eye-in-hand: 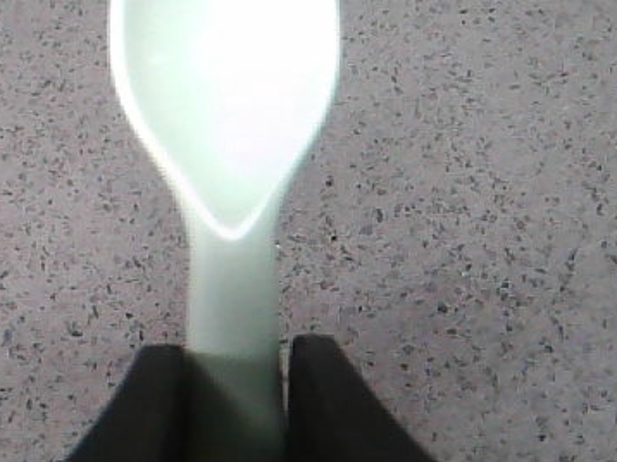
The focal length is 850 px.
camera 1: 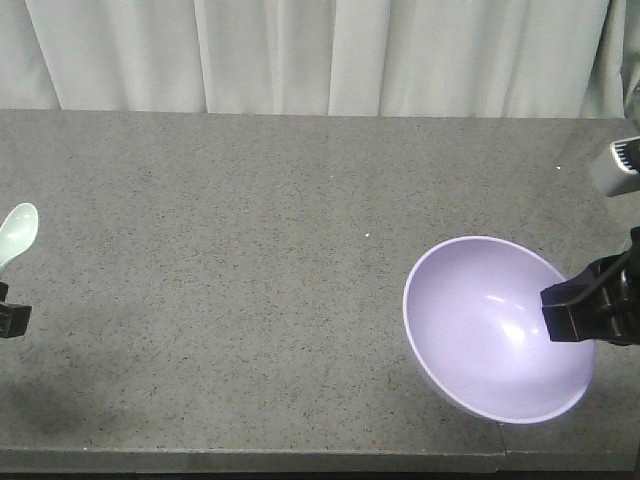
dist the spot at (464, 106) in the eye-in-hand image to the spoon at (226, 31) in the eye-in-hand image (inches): 7.6
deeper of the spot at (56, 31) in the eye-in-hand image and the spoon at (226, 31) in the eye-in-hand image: spot at (56, 31) in the eye-in-hand image
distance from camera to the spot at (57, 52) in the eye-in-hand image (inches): 12.1
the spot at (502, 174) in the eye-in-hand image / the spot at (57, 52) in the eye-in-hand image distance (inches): 6.5
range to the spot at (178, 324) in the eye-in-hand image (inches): 10.8
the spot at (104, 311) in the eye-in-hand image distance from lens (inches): 10.9
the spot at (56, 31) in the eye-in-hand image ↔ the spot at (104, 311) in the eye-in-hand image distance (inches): 4.3
